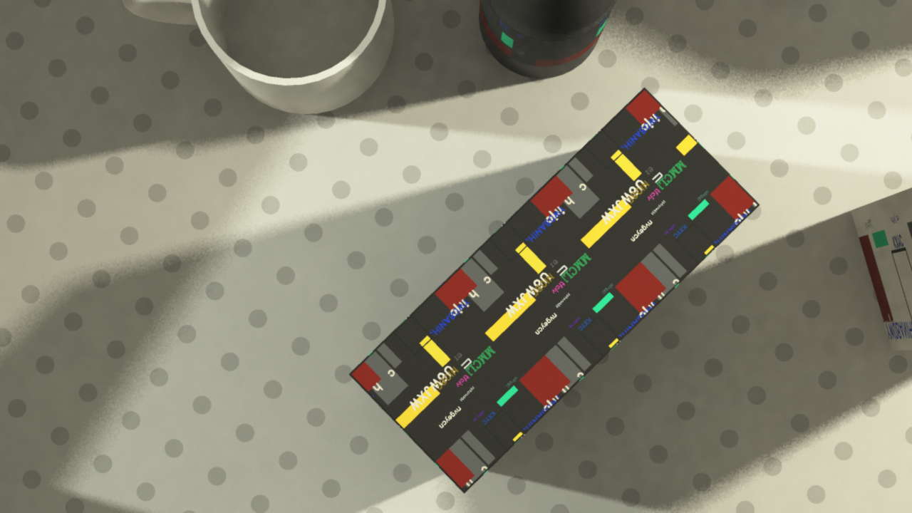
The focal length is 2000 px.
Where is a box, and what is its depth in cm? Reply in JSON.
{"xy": [553, 290], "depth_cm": 76.1}
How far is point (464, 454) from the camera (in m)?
0.758
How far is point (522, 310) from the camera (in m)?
0.761
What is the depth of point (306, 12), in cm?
96.3
